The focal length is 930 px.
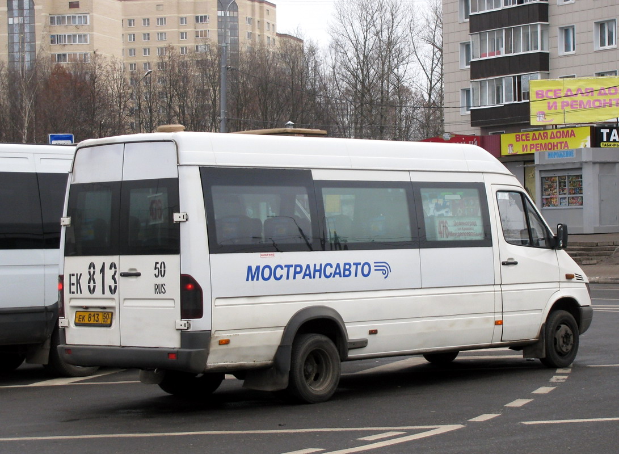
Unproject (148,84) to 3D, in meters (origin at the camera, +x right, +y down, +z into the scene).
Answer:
(-11.27, -9.98, 65.12)

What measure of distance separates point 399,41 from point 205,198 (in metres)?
65.8

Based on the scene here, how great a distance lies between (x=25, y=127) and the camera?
56.2 metres

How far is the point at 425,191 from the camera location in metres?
9.87

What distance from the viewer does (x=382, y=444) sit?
6.74m

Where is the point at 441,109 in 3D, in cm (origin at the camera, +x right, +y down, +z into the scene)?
(1043, -929, 7350)

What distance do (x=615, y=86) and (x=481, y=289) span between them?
35521mm

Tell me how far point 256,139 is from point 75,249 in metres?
1.98

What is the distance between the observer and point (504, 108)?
182 ft

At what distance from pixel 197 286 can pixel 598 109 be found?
37.9 m

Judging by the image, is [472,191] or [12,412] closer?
[12,412]

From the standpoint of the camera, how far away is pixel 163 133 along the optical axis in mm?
8320

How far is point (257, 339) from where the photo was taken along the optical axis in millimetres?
8180

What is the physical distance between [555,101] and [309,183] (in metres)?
36.6

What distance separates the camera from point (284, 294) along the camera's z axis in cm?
845

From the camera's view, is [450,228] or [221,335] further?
[450,228]

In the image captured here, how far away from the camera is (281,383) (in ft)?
27.5

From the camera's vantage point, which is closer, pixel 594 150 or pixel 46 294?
pixel 46 294

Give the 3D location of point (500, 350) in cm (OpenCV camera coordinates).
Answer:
(267, 172, 1300)

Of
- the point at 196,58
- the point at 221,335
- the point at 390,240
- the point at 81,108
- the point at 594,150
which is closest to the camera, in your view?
the point at 221,335

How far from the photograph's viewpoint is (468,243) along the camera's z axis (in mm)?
10039

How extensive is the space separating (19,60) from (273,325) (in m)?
72.5

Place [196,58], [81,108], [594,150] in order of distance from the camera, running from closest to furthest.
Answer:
[594,150]
[81,108]
[196,58]
